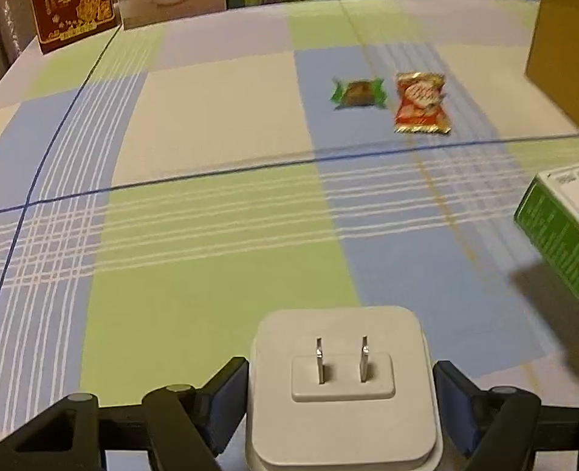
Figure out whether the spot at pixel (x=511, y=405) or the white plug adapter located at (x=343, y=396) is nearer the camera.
the spot at pixel (x=511, y=405)
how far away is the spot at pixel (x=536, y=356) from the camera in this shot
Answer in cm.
19.1 centimeters
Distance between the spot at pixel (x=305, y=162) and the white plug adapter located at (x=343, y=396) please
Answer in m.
0.205 meters
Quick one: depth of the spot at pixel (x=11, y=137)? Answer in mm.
360 millimeters
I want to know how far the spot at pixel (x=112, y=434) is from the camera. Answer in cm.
8.9 centimeters
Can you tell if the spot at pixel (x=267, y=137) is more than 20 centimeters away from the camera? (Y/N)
Y
